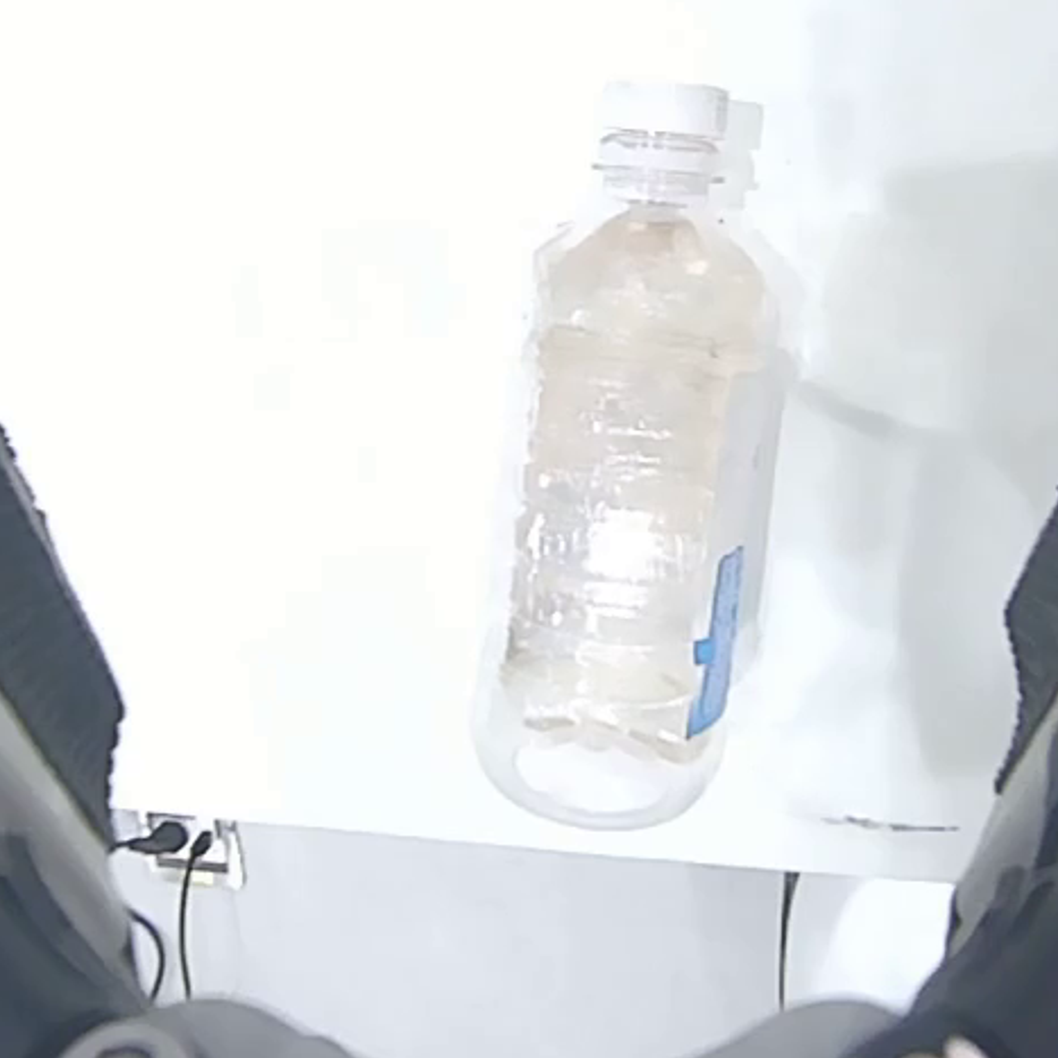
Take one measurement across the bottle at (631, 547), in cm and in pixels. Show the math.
Real size ≈ 18.3 cm
Edges: (596, 826), (691, 87)
Apparent size = √((691 − 596)² + (826 − 87)²) = 745 px
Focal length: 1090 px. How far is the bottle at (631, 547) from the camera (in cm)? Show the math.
Distance = focal length × real size / apparent size = 1090 × 18.3 / 745 = 26.8 cm
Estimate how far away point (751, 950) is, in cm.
100.7
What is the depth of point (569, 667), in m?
0.279
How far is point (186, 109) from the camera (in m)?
0.321
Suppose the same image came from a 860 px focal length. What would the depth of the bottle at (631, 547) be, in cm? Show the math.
Distance = focal length × real size / apparent size = 860 × 18.3 / 745 = 21.1 cm
